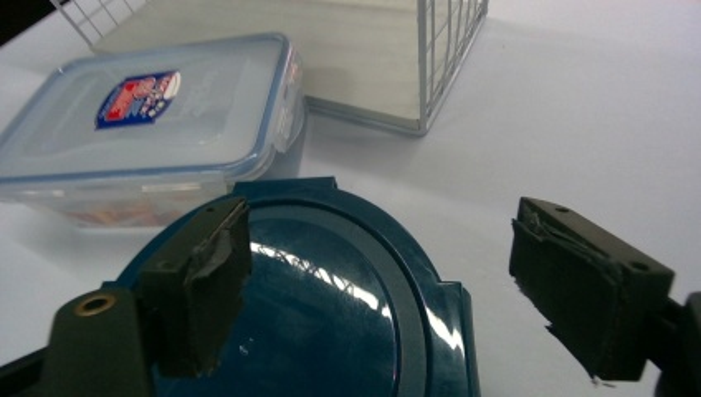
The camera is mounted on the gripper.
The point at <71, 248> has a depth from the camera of 26.3 cm.
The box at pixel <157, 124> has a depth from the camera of 20.8 cm.
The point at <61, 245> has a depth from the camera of 26.7 cm.
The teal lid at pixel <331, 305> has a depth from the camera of 13.2 cm.
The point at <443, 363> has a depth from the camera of 11.6 cm.
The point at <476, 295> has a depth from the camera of 19.2 cm.
